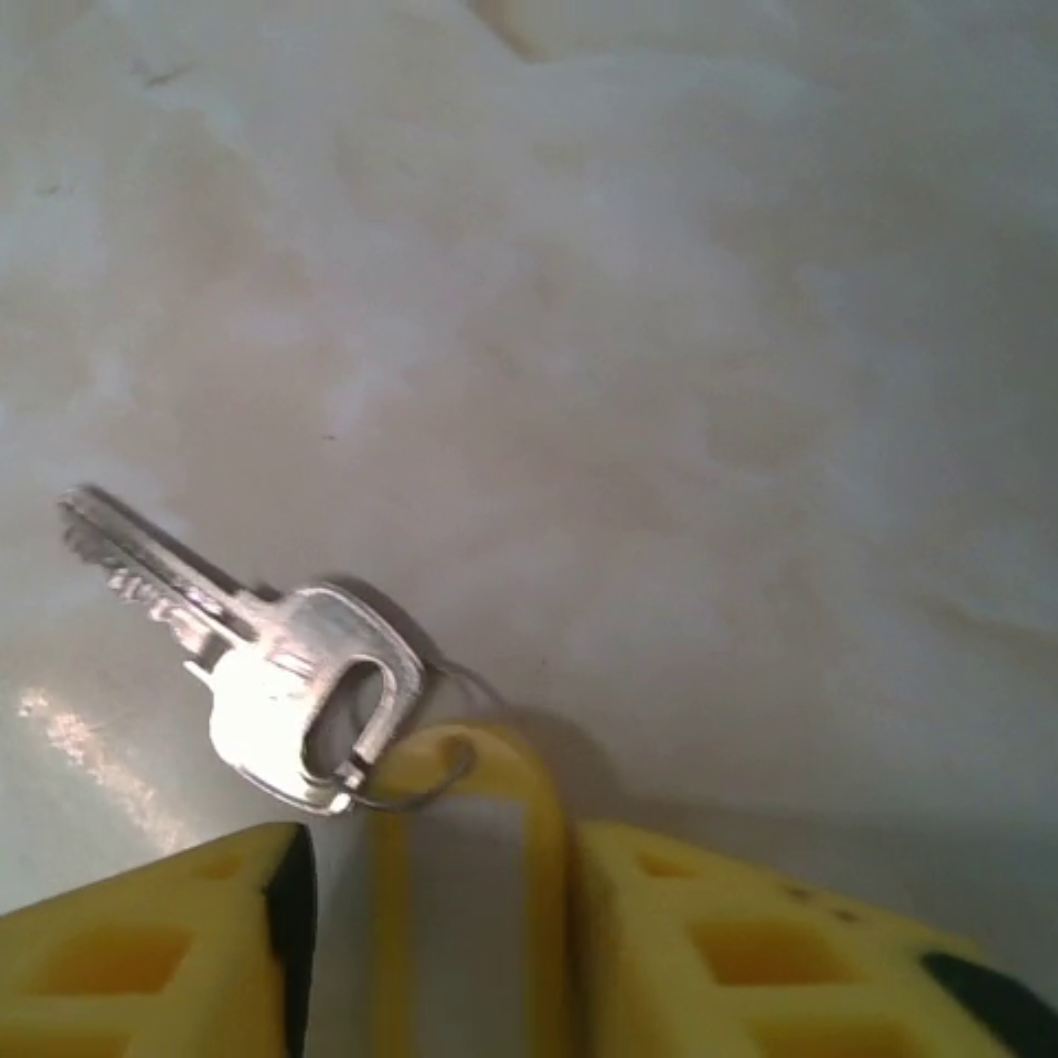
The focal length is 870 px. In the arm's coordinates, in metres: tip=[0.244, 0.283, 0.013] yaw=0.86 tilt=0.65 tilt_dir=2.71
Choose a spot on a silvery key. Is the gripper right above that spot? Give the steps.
Silvery key: at (250, 664)
Going straight down, the gripper lands at: (447, 861)
Error right in the image ≈ -0.024 m
Error up in the image ≈ 0.022 m
Image right, in the arm's axes = (cos(yaw), sin(yaw)) = (cos(0.86), sin(0.86)) = (0.652, 0.758)
Image up, in the arm's axes = (-sin(yaw), cos(yaw)) = (-0.758, 0.652)
Move = error right × image right + error up × image up = -0.024 × (0.652, 0.758) + 0.022 × (-0.758, 0.652) = (-0.032, -0.004) m
New position = tip + move = (0.244, 0.283) + (-0.032, -0.004) = (0.212, 0.279) m
Length of the move = √((-0.032)² + (-0.004)²) = 0.032 m
Lined up (within 0.02 m)? 0.032 ≥ 0.02, so no
